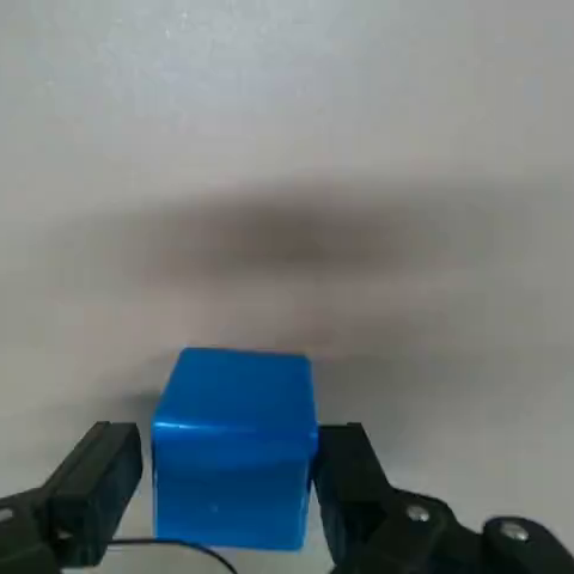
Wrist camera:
narrower than 0.029 m, the blue cube? Reply YES or NO.
Answer: NO
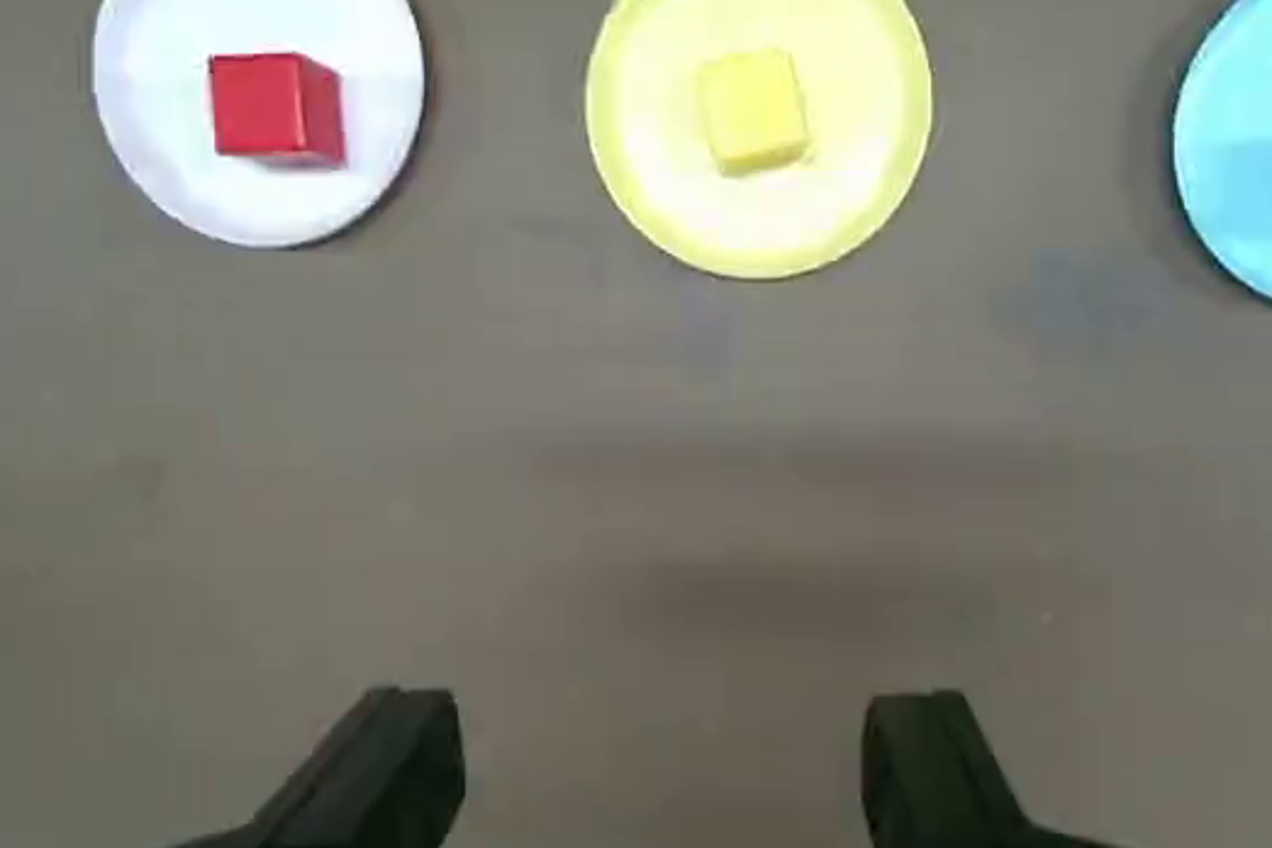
narrower than 0.027 m, the yellow cube located at column 751, row 98? Reply YES or NO.
Answer: NO
